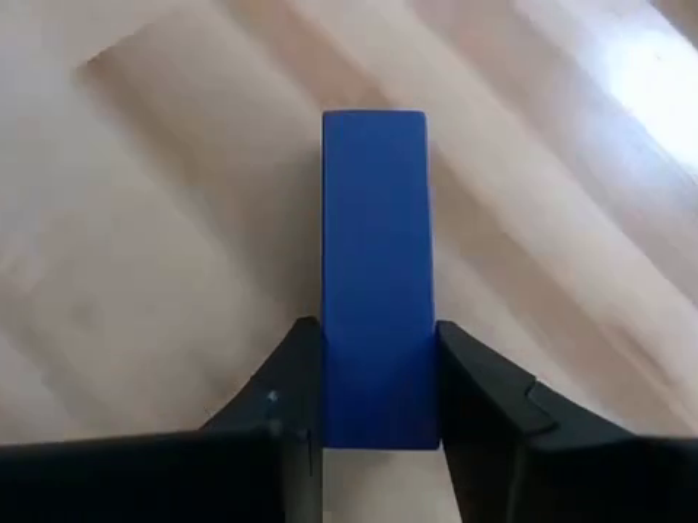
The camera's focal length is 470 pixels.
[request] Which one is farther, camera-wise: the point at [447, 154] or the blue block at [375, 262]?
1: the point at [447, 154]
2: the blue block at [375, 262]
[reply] 1
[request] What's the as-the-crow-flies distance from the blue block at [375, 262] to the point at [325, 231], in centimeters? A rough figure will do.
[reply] 1 centimetre
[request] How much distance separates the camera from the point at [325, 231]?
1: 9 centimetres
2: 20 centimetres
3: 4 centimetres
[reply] 1
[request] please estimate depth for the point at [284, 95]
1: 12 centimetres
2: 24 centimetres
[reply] 1
